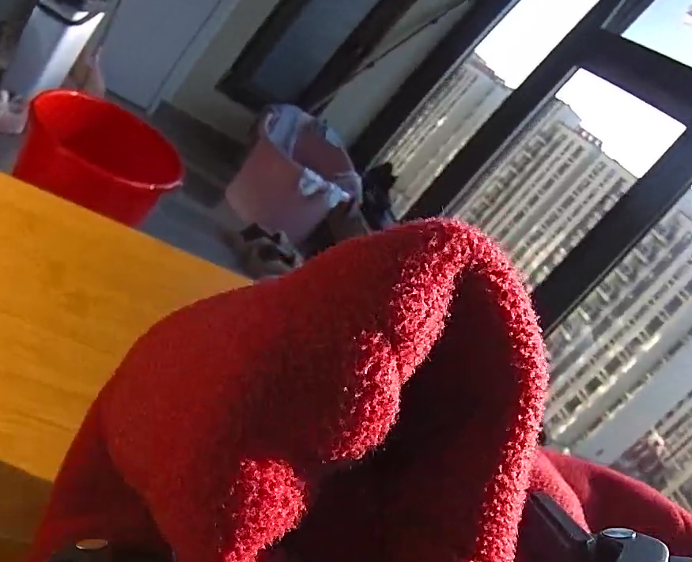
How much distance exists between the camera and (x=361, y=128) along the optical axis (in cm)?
261.4

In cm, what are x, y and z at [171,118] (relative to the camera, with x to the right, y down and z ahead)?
(-72.8, -68.0, 232.2)

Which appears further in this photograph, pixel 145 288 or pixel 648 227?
pixel 648 227

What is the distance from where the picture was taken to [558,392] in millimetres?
1354

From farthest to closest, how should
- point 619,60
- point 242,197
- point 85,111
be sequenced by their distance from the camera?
point 242,197 → point 619,60 → point 85,111

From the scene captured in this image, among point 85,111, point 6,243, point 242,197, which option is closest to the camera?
point 6,243

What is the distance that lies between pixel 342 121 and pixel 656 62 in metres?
1.434

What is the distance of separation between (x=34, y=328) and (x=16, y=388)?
0.048 m

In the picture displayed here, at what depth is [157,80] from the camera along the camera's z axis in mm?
2267

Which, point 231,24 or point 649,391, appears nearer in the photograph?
point 649,391

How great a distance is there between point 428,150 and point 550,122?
592 millimetres

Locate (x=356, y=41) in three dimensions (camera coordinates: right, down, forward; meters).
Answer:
(0.021, -1.030, 2.397)

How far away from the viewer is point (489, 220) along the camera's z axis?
1.826 metres

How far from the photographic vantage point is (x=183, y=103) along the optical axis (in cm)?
239.8

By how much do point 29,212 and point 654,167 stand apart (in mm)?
1360

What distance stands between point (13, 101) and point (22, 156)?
0.760m

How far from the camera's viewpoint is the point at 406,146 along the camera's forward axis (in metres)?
2.432

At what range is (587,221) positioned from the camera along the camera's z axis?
150.0 cm

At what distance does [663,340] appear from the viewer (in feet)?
3.891

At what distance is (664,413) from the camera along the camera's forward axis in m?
1.125

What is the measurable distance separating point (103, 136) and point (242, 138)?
1.377 metres

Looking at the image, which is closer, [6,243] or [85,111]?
[6,243]

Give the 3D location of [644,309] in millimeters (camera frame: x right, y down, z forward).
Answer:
(690, 52, 1251)
